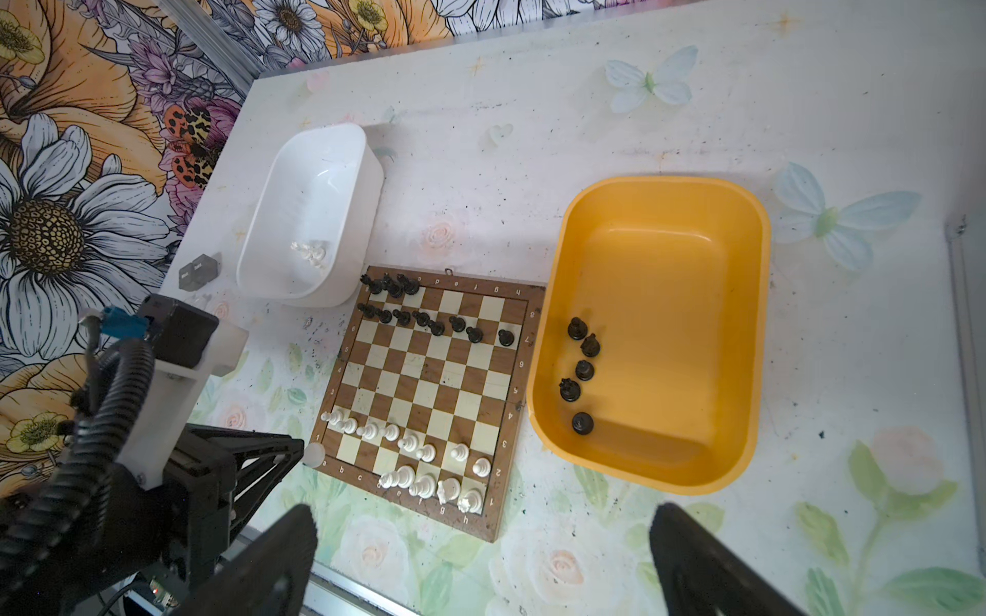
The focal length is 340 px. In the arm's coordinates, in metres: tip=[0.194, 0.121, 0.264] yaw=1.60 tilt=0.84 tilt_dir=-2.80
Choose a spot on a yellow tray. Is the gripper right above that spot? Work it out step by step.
Yellow tray: pixel (666, 184)
Where the gripper would land: (568, 468)
Error right in the image: about 0.111 m
Error up in the image: about 0.228 m
Image right, in the arm's axes = (cos(yaw), sin(yaw)) = (cos(1.60), sin(1.60)) = (-0.029, 1.000)
Image up, in the arm's axes = (-sin(yaw), cos(yaw)) = (-1.000, -0.029)
Move = error right * image right + error up * image up = 0.111 * (-0.029, 1.000) + 0.228 * (-1.000, -0.029) = (-0.231, 0.104) m
New position = tip + move = (0.194, 0.121) + (-0.231, 0.104) = (-0.037, 0.225) m
Length of the move = sqrt((-0.231)^2 + 0.104^2) = 0.253 m
Lined up (within 0.02 m)? 0.253 >= 0.02, so no
